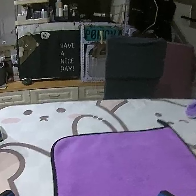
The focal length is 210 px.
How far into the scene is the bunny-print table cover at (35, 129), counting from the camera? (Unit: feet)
About 1.5 feet.
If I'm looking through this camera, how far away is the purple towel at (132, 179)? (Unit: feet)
About 1.1 feet.
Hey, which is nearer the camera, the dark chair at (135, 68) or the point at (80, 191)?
The point at (80, 191).
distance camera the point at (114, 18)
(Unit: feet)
About 7.1 feet.
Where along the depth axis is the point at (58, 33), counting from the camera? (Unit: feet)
About 6.4 feet.
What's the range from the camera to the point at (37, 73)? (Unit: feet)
About 6.8 feet.
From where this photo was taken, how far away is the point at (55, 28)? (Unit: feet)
About 6.4 feet.
